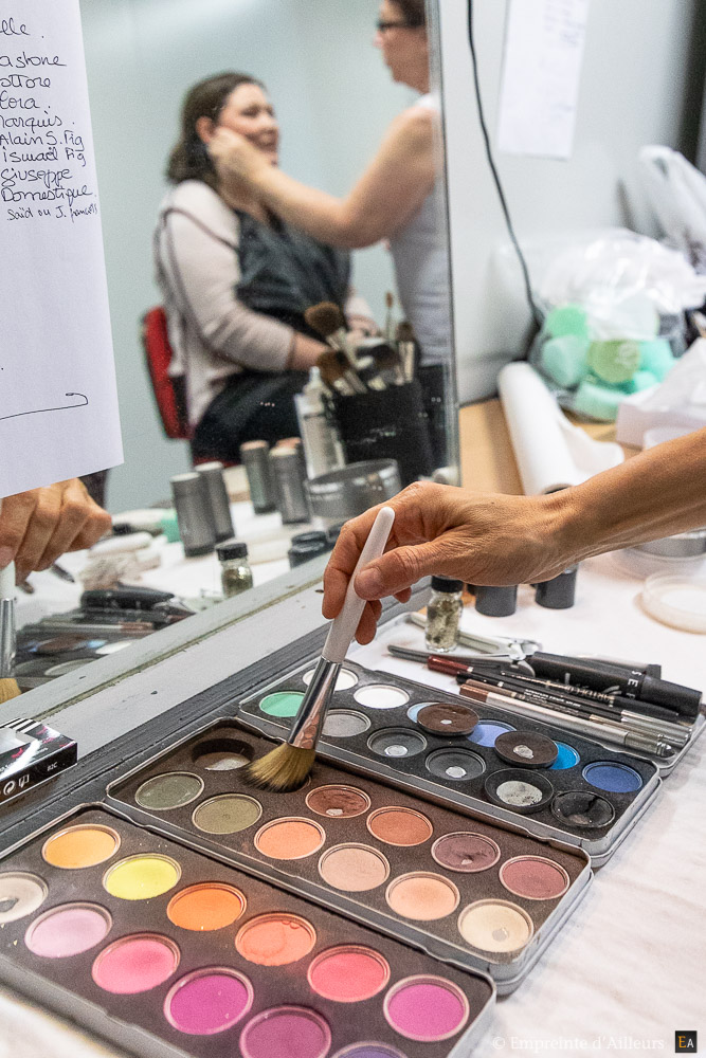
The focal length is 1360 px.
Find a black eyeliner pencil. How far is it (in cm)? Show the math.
Location: (572, 696)
Endpoints: (457, 677), (677, 719)
Size in pixels = sqrt((677 - 457)^2 + (719 - 677)^2) = 224 px
Physical size: about 12.3 cm
Distance = focal length * physical size / size in pixels = 1360 * 12.3 / 224 = 74.7 cm
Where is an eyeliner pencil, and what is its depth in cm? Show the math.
Location: (589, 713)
Endpoints: (466, 681), (688, 736)
Size in pixels = sqrt((688 - 466)^2 + (736 - 681)^2) = 229 px
Physical size: about 12.2 cm
Distance = focal length * physical size / size in pixels = 1360 * 12.2 / 229 = 72.5 cm
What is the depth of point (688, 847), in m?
0.646
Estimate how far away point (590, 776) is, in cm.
68.7
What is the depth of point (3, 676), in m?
0.705
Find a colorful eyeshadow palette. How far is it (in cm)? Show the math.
Location: (366, 852)
Endpoints: (133, 771), (561, 919)
Size in pixels = sqrt((561 - 133)^2 + (919 - 771)^2) = 453 px
Physical size: about 21.2 cm
Distance = focal length * physical size / size in pixels = 1360 * 21.2 / 453 = 63.6 cm
